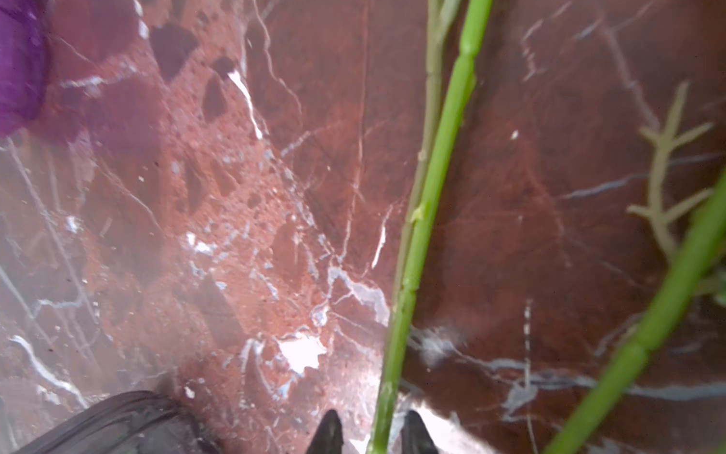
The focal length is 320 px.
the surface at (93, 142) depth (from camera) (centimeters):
17.8
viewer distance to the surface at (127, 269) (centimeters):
17.4
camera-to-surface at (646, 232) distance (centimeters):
7.3
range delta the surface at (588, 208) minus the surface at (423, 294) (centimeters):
-2.1
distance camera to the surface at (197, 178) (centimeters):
14.2
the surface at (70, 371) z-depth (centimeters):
22.1
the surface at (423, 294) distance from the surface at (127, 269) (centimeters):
16.2
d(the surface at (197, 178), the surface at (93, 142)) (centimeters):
8.4
